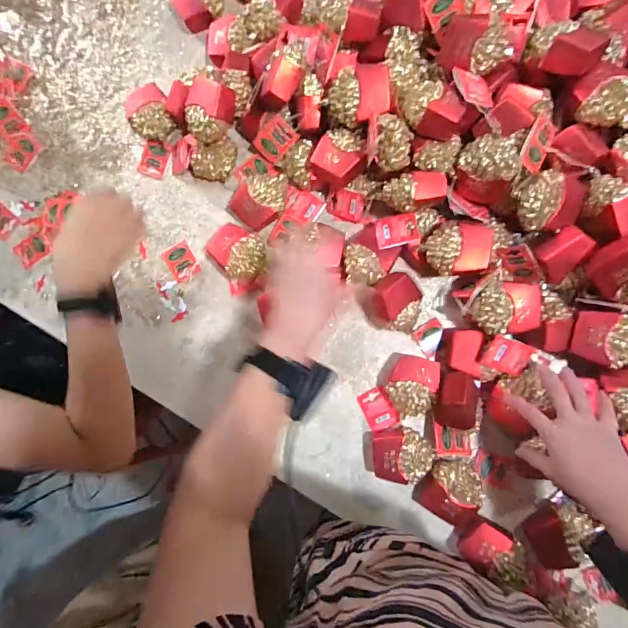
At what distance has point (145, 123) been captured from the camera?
2.075 feet

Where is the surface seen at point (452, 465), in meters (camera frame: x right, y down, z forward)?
(0.196, 0.213, 0.568)

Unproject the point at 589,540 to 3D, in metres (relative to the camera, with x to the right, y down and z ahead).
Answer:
(0.308, 0.254, 0.451)

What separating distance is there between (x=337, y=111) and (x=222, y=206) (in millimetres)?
230

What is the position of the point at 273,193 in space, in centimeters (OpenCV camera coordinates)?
(-6.0, -18.0, 60.4)

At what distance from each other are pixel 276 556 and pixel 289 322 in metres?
0.595

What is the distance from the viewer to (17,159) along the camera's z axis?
0.671 m

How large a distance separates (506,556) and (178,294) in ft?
1.965

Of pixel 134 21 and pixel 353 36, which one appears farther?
pixel 134 21

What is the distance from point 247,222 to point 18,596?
1.643 m

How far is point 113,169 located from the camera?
664 mm

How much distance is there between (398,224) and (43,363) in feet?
1.962

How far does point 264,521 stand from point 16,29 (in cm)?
107.2

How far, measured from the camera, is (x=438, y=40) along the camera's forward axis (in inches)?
22.47

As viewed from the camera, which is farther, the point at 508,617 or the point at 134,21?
the point at 134,21

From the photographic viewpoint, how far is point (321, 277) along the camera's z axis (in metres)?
0.602

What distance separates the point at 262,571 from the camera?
2.920ft

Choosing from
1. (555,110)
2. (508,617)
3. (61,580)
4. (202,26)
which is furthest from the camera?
(61,580)

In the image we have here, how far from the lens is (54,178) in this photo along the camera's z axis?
2.219 feet

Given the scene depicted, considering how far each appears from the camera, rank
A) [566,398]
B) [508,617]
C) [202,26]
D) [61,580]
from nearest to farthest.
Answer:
[508,617] < [566,398] < [202,26] < [61,580]

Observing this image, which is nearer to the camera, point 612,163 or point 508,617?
point 508,617

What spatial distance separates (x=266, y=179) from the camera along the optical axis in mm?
607

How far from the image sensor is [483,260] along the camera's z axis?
53.8cm
